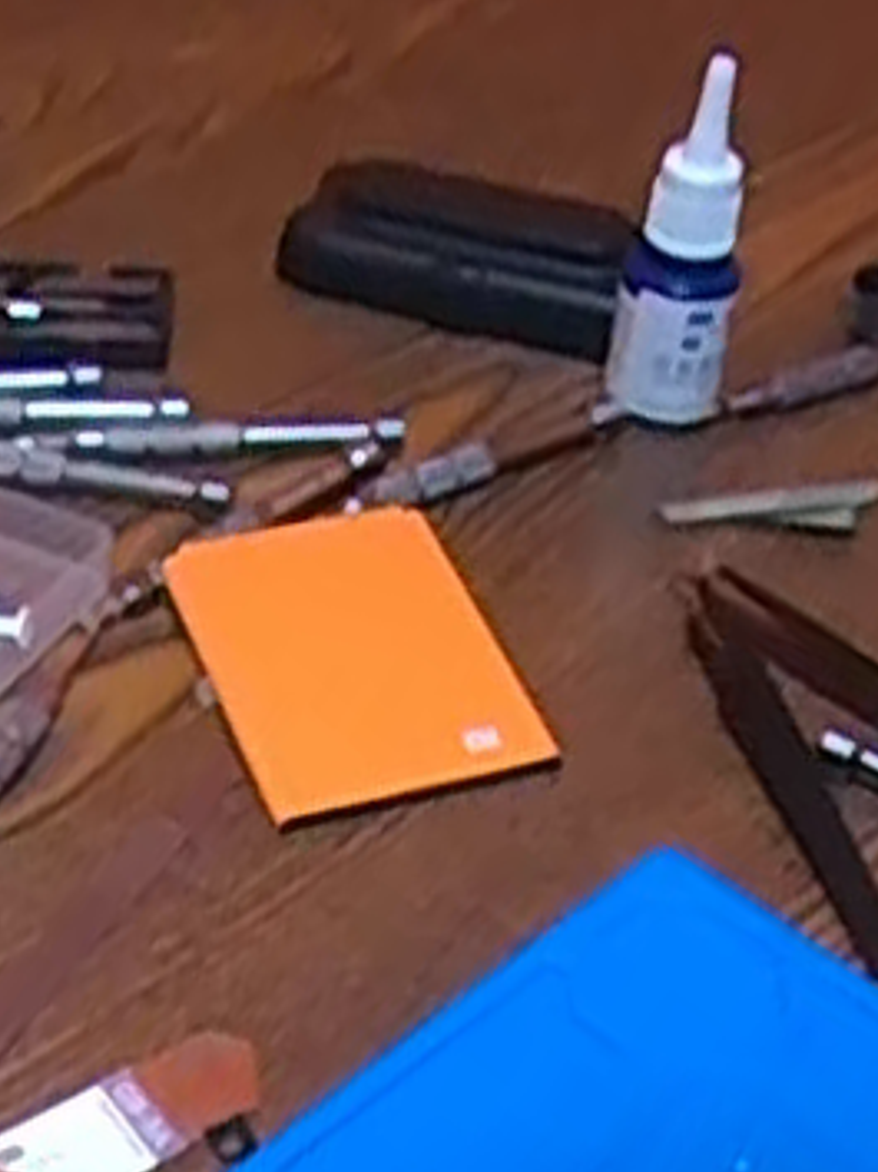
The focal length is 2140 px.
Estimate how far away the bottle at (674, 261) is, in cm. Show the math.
Opposite edges: (721, 50), (656, 426)
True size ≈ 9.5 cm
Size in pixels = √((721 - 656)² + (426 - 50)²) = 382 px
Distance = focal length × true size / size in pixels = 2140 × 9.5 / 382 = 53.2 cm
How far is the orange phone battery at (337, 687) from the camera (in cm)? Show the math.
Opposite edges: (297, 522), (420, 795)
True size ≈ 6.6 cm
Size in pixels = √((420 - 297)² + (795 - 522)²) = 299 px
Distance = focal length × true size / size in pixels = 2140 × 6.6 / 299 = 47.2 cm
